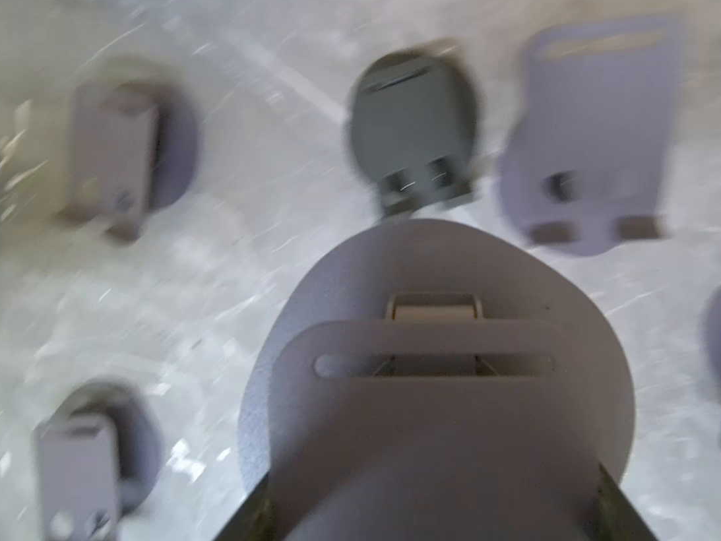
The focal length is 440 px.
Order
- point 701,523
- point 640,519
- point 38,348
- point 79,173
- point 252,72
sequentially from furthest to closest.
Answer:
1. point 38,348
2. point 79,173
3. point 252,72
4. point 701,523
5. point 640,519

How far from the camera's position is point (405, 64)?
247 millimetres

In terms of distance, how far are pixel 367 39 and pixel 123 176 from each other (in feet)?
0.58

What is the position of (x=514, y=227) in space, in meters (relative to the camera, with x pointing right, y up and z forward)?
(0.092, 0.024, 0.249)

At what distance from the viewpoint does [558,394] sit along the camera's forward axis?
0.244 feet

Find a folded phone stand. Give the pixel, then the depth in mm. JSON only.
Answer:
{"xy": [432, 382], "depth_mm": 78}

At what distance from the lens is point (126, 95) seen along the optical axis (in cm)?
31.7

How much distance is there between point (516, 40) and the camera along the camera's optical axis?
24.3 cm

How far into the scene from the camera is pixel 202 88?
1.001 feet

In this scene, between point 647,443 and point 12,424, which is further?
point 12,424

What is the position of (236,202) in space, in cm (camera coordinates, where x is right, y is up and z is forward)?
(-7.7, 4.2, 30.0)

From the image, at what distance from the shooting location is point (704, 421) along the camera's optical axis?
0.724ft

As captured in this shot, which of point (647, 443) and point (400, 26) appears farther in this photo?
point (400, 26)

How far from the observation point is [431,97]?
247mm

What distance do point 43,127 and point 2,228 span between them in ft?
0.24

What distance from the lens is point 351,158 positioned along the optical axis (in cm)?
27.4

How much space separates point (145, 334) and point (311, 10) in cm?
22.5

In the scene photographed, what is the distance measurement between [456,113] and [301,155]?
3.97 inches
